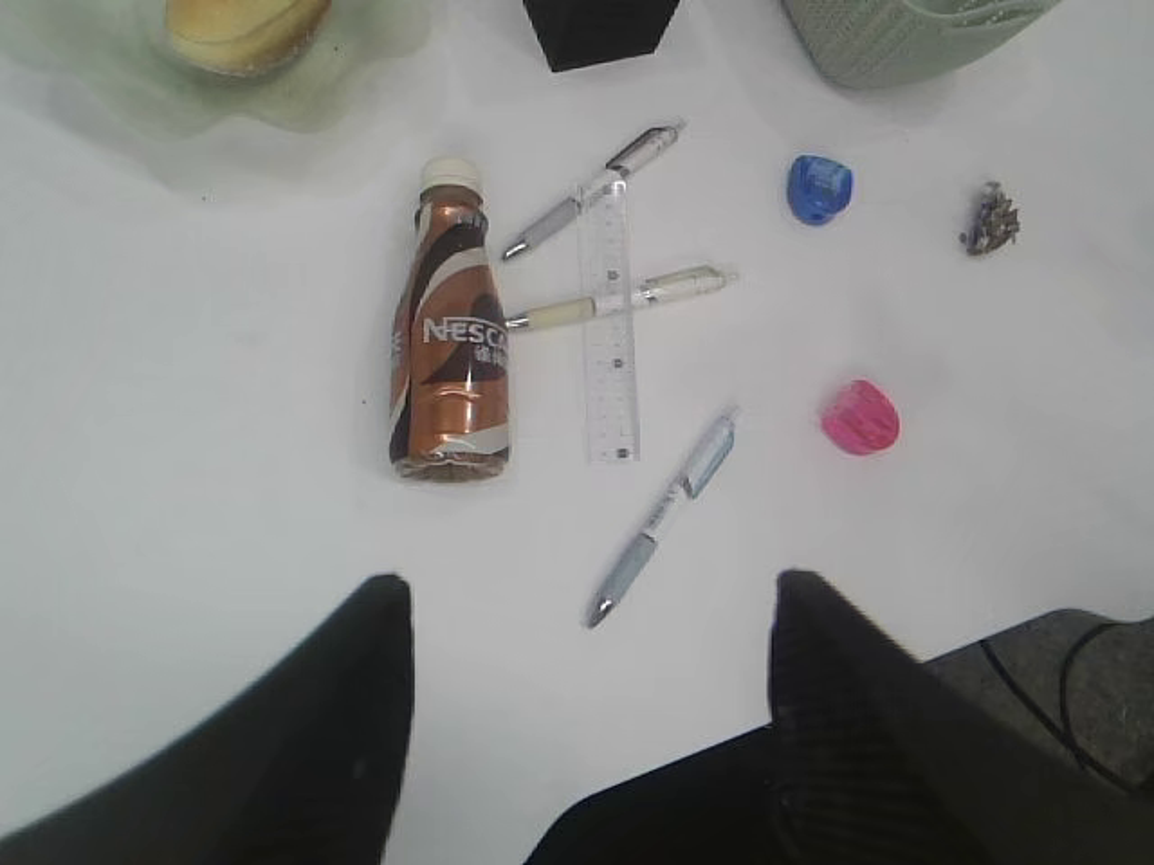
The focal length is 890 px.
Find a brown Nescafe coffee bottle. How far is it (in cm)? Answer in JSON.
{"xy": [451, 337], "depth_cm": 41.3}
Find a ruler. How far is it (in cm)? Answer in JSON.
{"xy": [610, 368], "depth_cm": 48.7}
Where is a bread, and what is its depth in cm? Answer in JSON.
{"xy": [229, 36], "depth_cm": 42.8}
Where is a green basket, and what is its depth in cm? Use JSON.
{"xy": [868, 44], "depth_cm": 53.1}
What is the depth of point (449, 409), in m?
0.40
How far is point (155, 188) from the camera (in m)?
0.46
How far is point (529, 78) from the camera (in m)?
0.53
